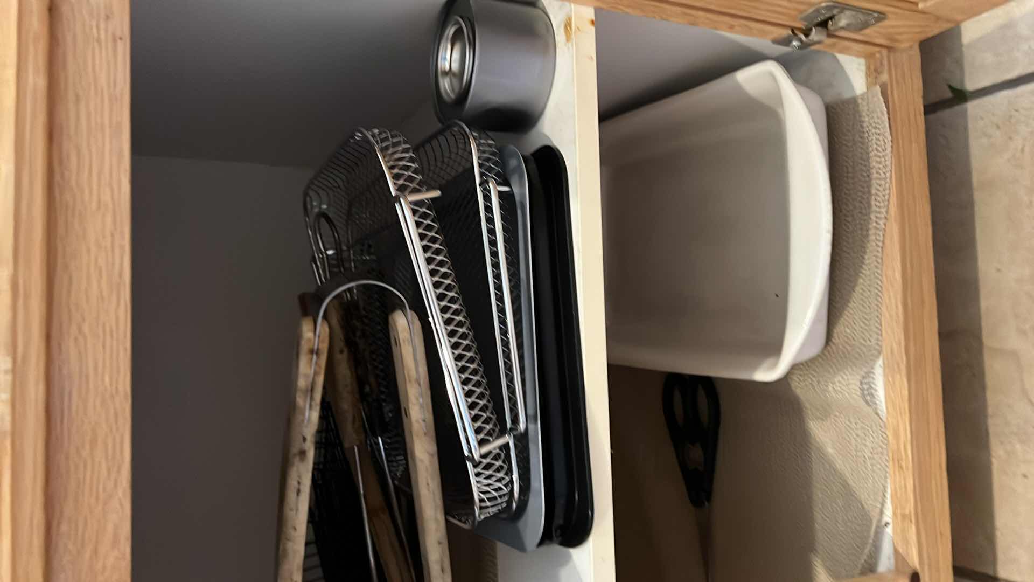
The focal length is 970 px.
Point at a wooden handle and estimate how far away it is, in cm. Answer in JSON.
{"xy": [343, 383], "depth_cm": 58.8}
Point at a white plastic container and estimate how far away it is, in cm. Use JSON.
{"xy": [718, 229], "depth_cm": 69.5}
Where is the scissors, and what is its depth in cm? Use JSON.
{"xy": [694, 442], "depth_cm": 74.6}
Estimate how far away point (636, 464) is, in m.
0.796
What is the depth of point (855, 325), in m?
0.613
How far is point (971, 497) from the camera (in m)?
0.621
